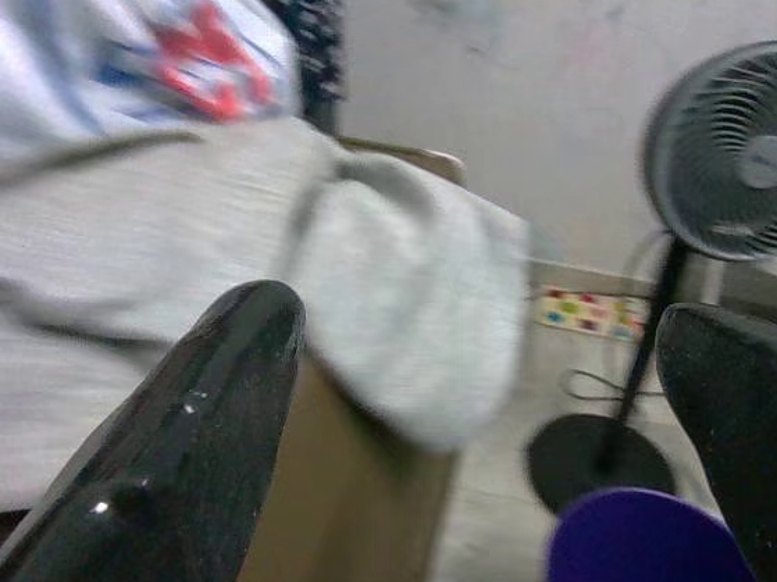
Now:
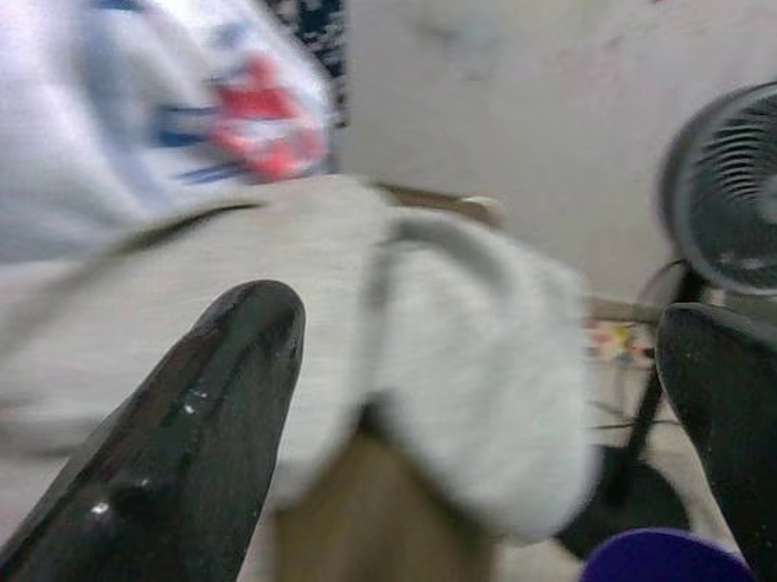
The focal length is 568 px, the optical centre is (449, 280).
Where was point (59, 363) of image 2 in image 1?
out of view
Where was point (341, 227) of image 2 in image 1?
[274, 159]
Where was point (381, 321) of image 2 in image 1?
[304, 241]
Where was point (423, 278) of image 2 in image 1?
[350, 206]
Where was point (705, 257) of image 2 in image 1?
[683, 221]
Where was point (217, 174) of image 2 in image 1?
[164, 112]
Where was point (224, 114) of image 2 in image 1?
[169, 55]
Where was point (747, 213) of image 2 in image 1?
[727, 176]
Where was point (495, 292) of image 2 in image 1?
[423, 223]
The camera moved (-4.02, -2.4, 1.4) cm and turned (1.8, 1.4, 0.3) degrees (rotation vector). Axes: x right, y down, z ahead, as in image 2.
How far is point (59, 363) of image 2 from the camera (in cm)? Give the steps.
Match in image 1: out of view, so can't triangulate
Depth ~ 13.3 cm
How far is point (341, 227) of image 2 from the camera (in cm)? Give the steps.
Match in image 1: (274, 159)
Lens distortion: small
Without the rotation = (274, 159) rotated by (-1.8, -1.4, -0.3) degrees = (259, 178)
Parallax in x = 259 - 341 = -82 px
Pixels from centre = 259 - 449 = -190 px
Depth = (focal length * move right - pixels from centre * move ahead) / parallax = (568 * (-4.02) - (-190) * 1.4) / (-82) = (-2283.36 - (-266)) / (-82) = -2017.36 / (-82) = 24.6 cm
